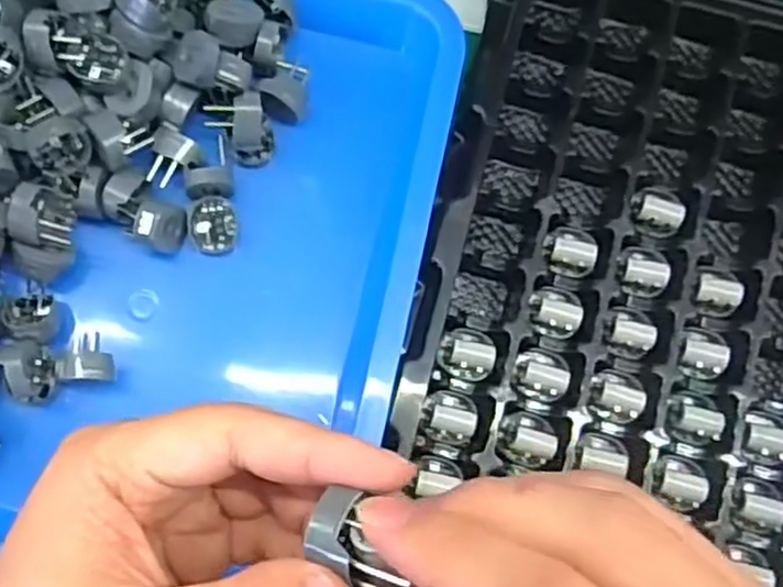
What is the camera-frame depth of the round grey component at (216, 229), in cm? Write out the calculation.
Edges: (214, 196), (214, 256)
Real span parallel to the image plane ≈ 3.1 cm
Span in the image = 256 − 196 = 60 px
Focal length ≈ 760 px
Distance = focal length × real span / span in the image = 760 × 3.1 / 60 = 39.3 cm
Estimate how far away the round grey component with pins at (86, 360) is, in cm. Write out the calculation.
Edges: (55, 365), (115, 365)
Real span parallel to the image plane ≈ 2.9 cm
Span in the image = 115 − 55 = 60 px
Distance = focal length × real span / span in the image = 760 × 2.9 / 60 = 36.7 cm
